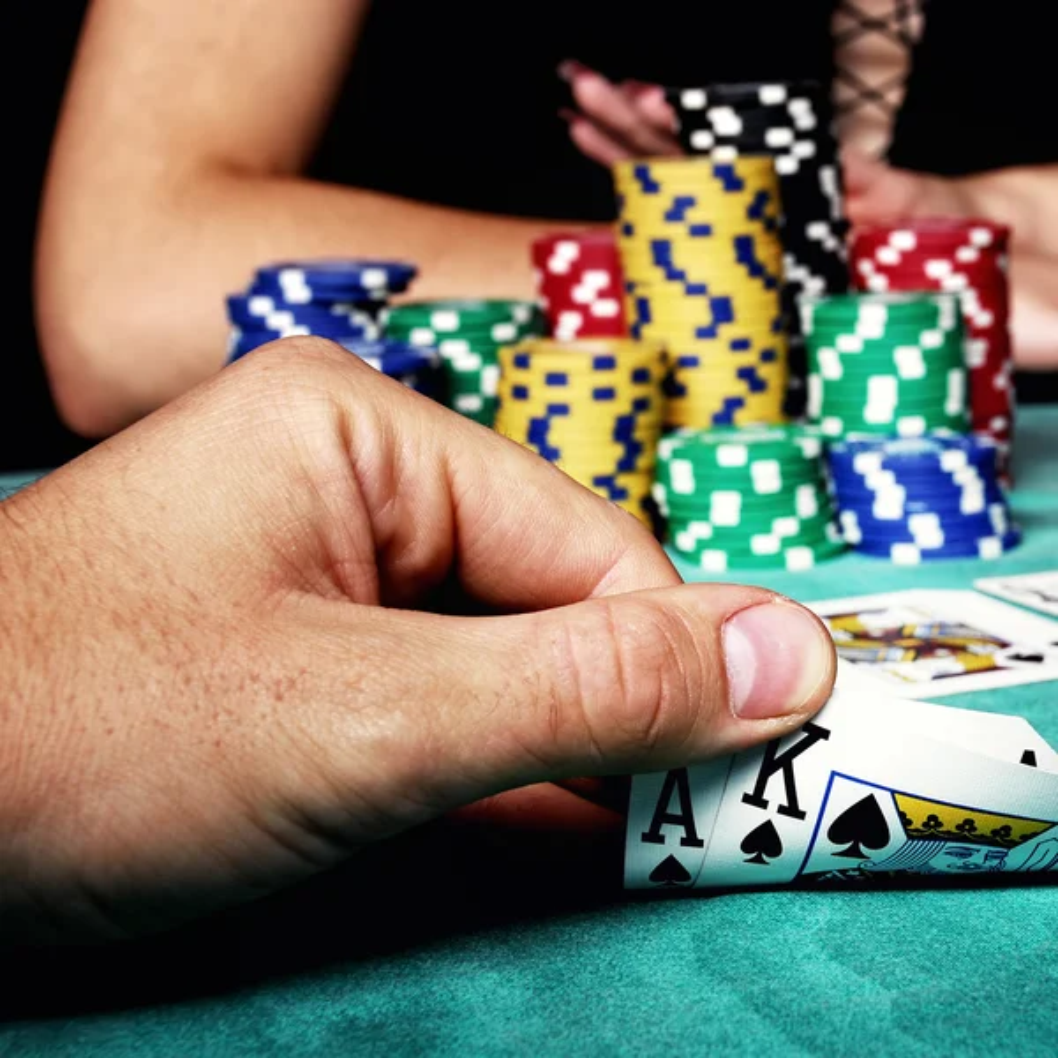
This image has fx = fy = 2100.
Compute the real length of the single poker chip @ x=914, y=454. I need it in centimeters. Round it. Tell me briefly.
Approximately 4 centimeters.

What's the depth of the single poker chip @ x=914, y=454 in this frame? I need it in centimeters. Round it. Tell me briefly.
47 centimeters from the camera.

